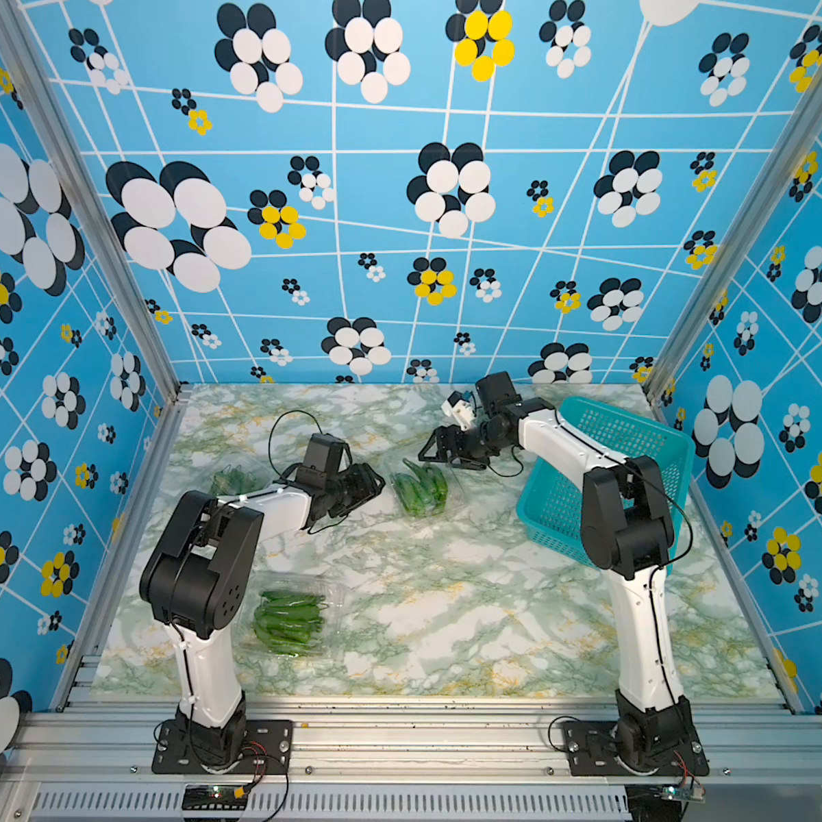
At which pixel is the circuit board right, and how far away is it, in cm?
(646, 801), 71.2 cm
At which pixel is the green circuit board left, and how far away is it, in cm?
(194, 794), 73.2 cm
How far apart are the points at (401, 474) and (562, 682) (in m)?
0.462
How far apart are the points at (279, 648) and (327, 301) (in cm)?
69.3
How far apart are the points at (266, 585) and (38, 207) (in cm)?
72.3
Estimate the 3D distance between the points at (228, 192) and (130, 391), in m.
0.474
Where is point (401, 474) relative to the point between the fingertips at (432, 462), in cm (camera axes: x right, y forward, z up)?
-6.2, 2.3, -2.7
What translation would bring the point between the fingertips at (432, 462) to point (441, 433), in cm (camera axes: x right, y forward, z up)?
0.8, -8.2, 5.8
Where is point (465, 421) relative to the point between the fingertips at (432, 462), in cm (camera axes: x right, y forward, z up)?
5.7, -5.3, 8.0
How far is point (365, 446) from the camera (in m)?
1.119
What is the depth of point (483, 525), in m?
0.993
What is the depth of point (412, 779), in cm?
72.4
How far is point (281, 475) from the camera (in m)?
0.795
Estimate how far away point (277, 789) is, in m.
0.722
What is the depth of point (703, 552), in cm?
95.5
